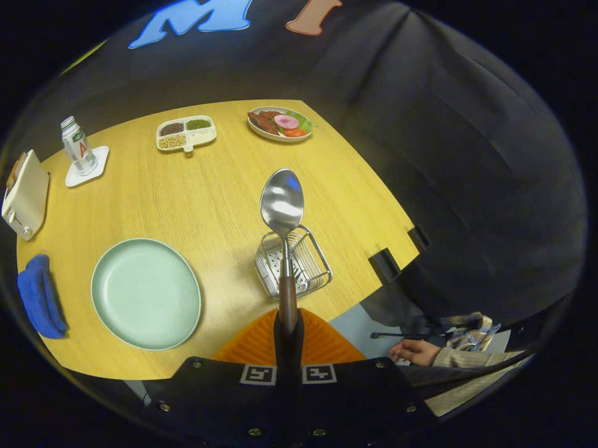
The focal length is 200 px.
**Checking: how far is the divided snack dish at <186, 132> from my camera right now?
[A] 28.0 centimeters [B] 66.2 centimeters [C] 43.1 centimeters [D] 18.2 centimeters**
C

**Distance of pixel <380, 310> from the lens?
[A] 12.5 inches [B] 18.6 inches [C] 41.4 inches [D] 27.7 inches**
C

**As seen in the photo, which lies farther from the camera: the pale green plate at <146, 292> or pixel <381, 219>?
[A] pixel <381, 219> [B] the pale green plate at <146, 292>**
A

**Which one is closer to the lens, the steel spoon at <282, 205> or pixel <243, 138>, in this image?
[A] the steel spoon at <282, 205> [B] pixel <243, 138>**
A

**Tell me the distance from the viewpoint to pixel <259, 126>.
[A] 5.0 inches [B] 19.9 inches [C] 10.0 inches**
B

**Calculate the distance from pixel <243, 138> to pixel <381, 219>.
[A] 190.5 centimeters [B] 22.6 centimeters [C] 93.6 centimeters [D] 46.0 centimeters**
D

